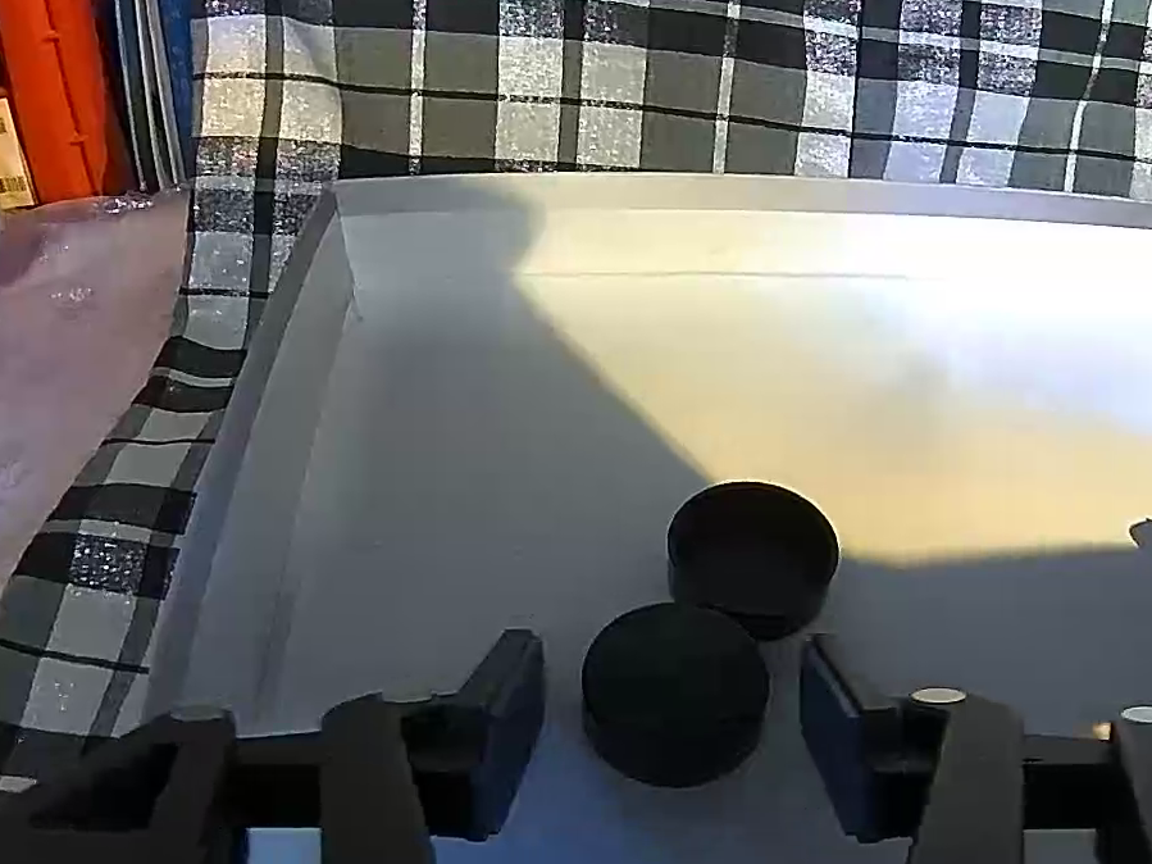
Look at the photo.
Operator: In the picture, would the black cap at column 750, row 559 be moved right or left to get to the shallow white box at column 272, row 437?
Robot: left
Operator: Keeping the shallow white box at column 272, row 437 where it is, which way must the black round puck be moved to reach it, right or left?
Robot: left
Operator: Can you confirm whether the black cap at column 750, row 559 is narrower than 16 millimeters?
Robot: no
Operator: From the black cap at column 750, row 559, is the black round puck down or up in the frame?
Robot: down
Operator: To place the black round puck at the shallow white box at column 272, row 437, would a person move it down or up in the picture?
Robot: up
